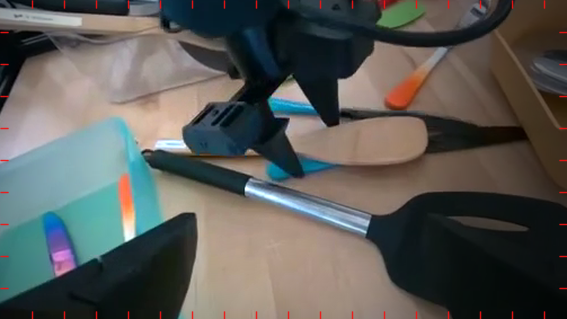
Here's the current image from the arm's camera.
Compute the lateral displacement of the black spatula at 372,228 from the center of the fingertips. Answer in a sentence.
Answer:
The side offset from the fingertips to the black spatula at 372,228 works out to 5.8 cm to the right.
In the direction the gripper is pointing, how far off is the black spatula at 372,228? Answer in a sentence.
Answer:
Projected onto the approach axis, the distance from the fingertips to the black spatula at 372,228 comes to 14.3 cm.
